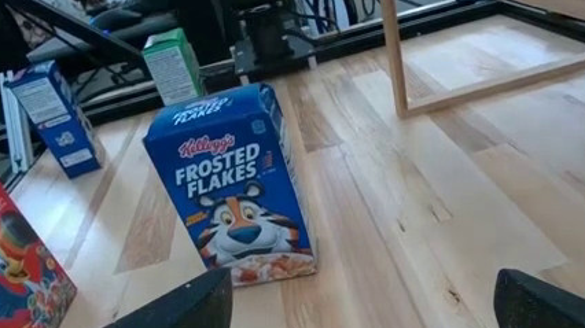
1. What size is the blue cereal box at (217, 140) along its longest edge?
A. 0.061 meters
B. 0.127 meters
B
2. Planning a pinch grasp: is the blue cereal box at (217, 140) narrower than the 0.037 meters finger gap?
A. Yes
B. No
B
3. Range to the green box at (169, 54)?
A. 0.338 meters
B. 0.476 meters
B
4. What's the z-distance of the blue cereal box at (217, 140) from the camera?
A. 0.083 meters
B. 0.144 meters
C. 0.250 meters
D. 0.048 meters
C
